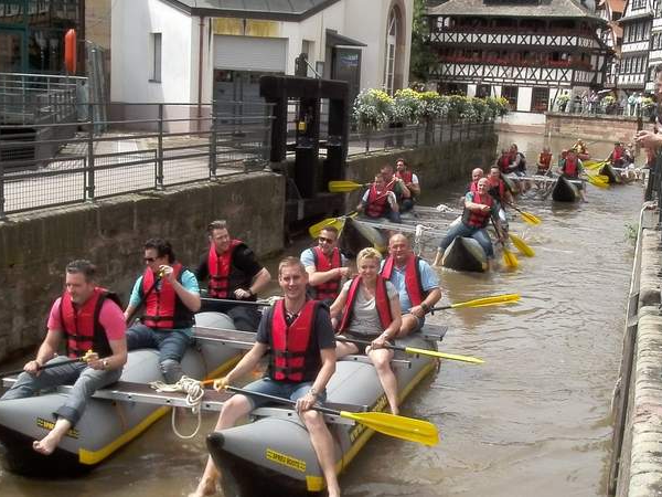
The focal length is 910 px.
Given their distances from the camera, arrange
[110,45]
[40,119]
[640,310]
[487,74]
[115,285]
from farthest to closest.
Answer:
1. [487,74]
2. [110,45]
3. [40,119]
4. [115,285]
5. [640,310]

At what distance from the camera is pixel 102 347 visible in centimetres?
655

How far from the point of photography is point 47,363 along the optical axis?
21.5 feet

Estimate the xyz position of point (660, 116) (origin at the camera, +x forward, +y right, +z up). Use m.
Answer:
(10.50, 3.86, 1.55)

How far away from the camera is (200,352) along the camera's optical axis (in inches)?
319

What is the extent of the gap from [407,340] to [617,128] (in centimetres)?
4433

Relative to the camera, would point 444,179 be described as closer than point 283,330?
No

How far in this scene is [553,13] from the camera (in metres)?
55.4

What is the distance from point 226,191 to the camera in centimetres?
1322

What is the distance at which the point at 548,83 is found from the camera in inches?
2224

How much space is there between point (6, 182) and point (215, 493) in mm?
4792

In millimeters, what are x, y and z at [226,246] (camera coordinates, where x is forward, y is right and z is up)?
(8840, -1013, 16)

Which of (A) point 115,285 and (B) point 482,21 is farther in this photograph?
(B) point 482,21

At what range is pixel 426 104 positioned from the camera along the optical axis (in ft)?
83.4

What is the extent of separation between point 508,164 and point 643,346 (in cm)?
1857

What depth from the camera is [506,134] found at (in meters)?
53.2

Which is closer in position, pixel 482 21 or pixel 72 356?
pixel 72 356

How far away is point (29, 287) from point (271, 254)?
602 cm

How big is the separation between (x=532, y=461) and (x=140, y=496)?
9.87 feet

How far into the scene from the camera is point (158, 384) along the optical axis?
665cm

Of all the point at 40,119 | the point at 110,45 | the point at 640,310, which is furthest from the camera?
the point at 110,45

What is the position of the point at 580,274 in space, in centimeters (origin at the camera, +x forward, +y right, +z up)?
(1461, 407, -42)

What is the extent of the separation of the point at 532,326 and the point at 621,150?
18.9 metres
